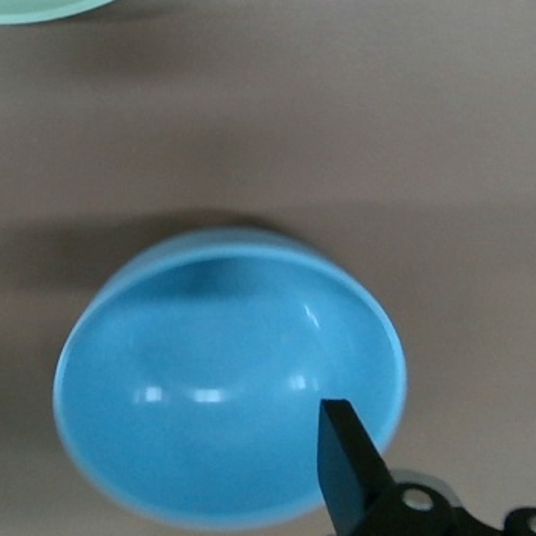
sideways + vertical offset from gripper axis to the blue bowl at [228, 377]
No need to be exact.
To center the blue bowl at [228, 377] on the tool axis, the gripper moves 3cm right and 4cm down.
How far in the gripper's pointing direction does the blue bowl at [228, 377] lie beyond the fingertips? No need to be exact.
Measured along the approach axis, the fingertips are short of the blue bowl at [228, 377] by 11cm.
